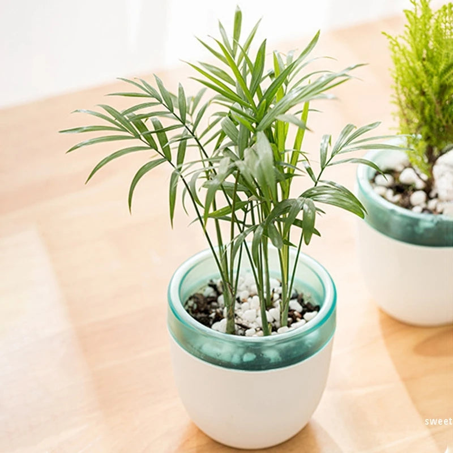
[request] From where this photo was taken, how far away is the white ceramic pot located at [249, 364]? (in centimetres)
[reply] The camera is 87.0 cm from the white ceramic pot located at [249, 364].
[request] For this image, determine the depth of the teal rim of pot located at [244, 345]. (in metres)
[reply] About 0.863 m.
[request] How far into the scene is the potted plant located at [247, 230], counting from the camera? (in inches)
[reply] Roughly 32.3 in from the viewpoint.
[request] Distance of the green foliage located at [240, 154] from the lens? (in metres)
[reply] I'd estimate 0.790 m.
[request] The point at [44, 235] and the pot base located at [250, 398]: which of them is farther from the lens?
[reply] The point at [44, 235], by depth.
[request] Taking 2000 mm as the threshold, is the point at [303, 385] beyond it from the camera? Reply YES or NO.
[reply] NO
